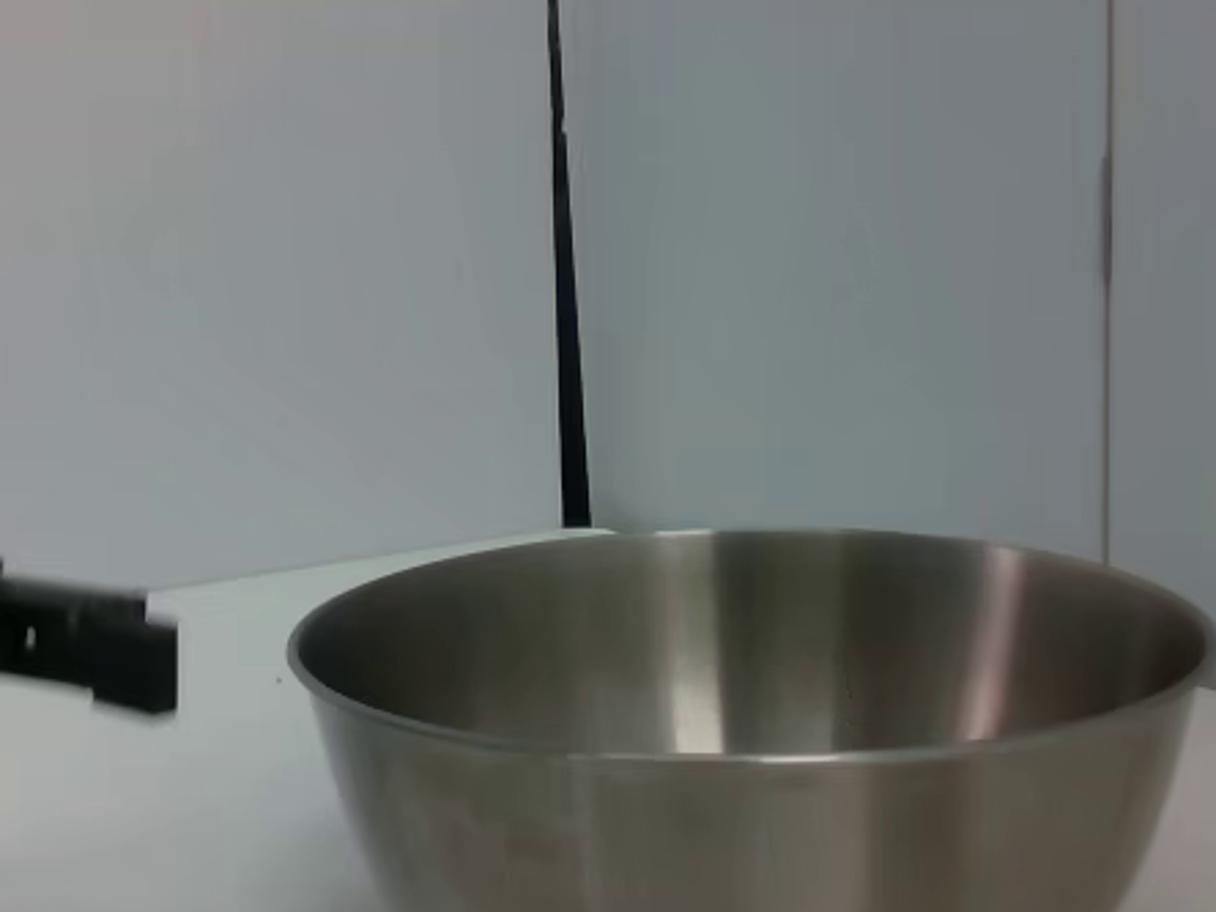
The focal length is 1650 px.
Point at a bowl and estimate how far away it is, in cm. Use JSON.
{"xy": [754, 779], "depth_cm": 32.4}
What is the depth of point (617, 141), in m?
0.955
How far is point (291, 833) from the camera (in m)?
0.557
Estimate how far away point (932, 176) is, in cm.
73.6
